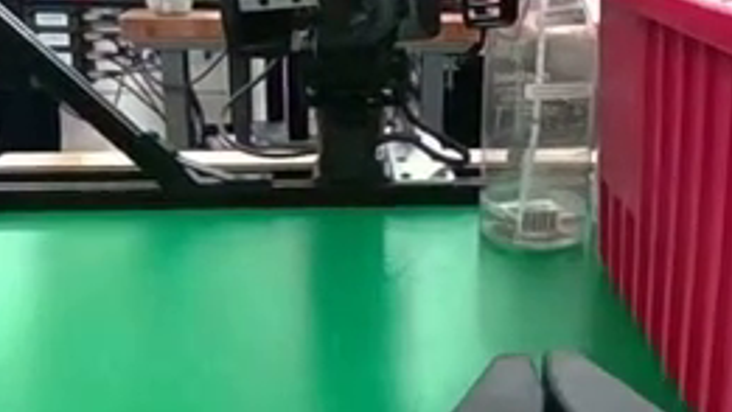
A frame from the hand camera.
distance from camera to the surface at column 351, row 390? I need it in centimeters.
about 46.1 cm
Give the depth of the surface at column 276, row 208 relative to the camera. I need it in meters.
about 0.744 m
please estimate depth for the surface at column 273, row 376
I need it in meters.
about 0.476 m
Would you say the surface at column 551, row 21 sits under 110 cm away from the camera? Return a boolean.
true
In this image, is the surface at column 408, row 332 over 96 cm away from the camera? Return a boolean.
false
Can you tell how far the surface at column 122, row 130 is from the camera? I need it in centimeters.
about 75.0 cm
